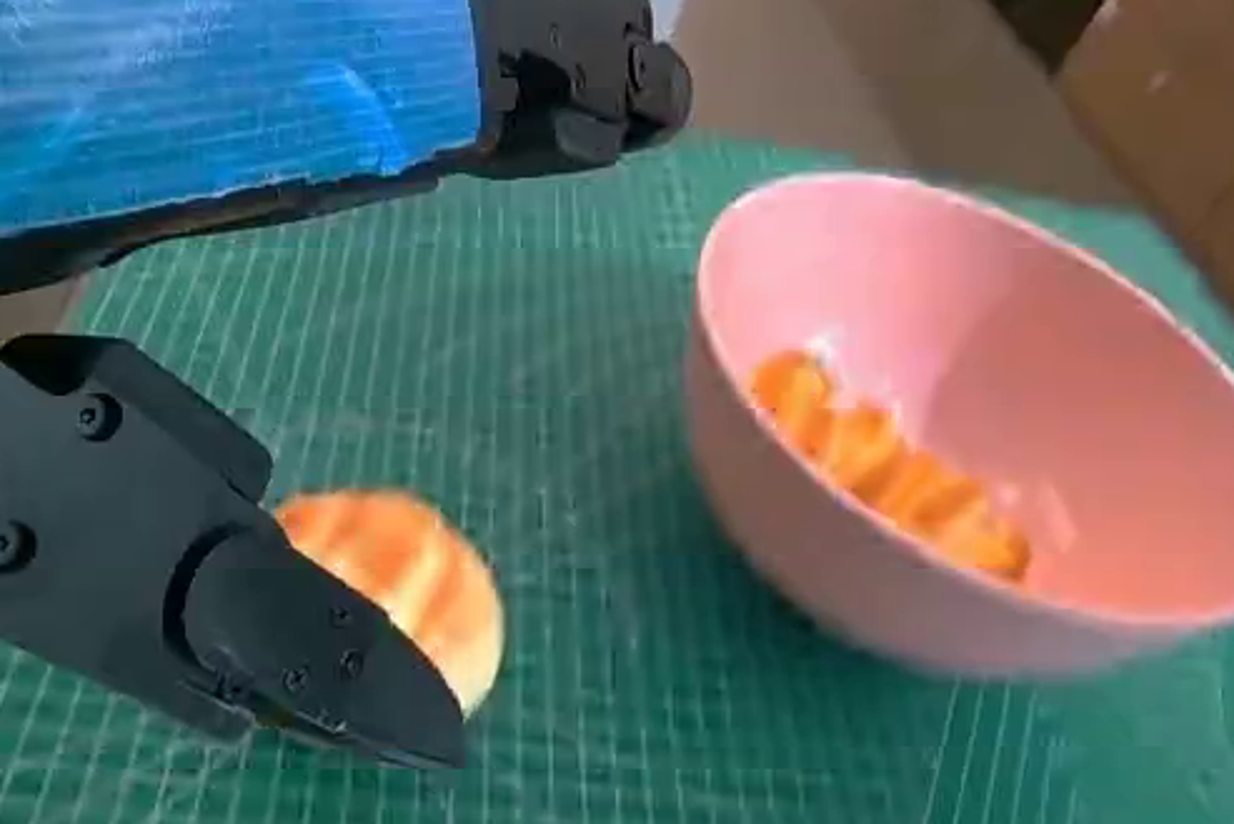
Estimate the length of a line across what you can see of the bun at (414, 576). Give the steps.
True size ≈ 6.8 cm
Endpoints: (328, 492), (498, 658)
Apparent size = √((498 - 328)² + (658 - 492)²) = 238 px
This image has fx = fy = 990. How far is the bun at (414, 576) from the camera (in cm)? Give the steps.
Distance = focal length × true size / apparent size = 990 × 6.8 / 238 = 28.3 cm
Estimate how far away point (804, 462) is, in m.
0.26
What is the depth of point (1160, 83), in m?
2.10
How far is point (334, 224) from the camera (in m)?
0.44
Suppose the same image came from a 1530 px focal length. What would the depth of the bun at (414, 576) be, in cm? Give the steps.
Distance = focal length × true size / apparent size = 1530 × 6.8 / 238 = 43.7 cm
